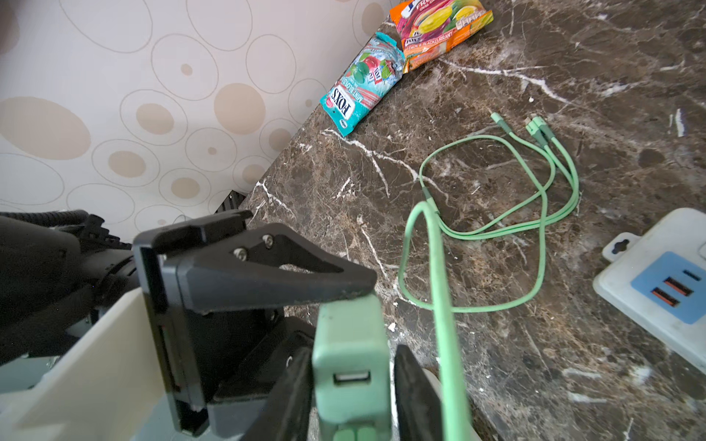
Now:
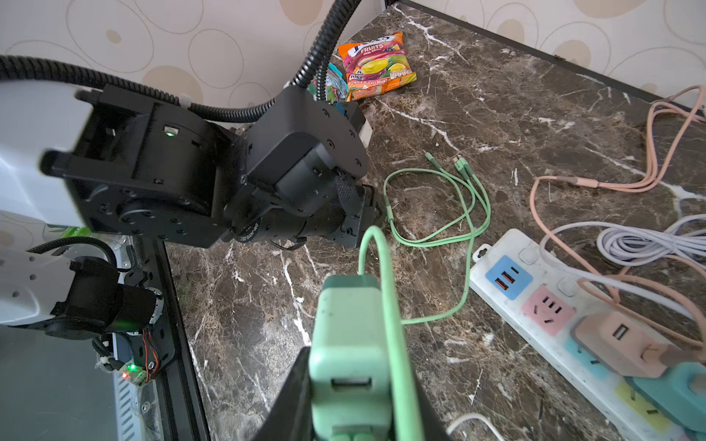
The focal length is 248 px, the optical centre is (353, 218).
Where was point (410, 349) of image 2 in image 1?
[511, 375]
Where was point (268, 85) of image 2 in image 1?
[322, 77]
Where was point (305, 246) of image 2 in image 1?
[371, 246]
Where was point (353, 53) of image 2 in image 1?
[407, 12]
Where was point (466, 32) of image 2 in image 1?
out of view
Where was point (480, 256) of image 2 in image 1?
[617, 251]
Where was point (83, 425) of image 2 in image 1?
hidden
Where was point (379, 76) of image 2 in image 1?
[441, 31]
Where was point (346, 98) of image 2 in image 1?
[404, 69]
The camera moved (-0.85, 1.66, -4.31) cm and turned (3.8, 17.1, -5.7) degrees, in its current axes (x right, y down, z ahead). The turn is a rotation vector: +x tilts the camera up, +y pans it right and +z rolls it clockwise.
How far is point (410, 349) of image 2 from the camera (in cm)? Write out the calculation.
Same point in image 1: (511, 375)
Lens distortion: small, but non-square pixels can throw off triangulation
Depth ≈ 29.0 cm
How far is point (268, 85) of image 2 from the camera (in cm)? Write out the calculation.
Same point in image 1: (322, 77)
Lens distortion: small, but non-square pixels can throw off triangulation
Depth ≈ 60.3 cm
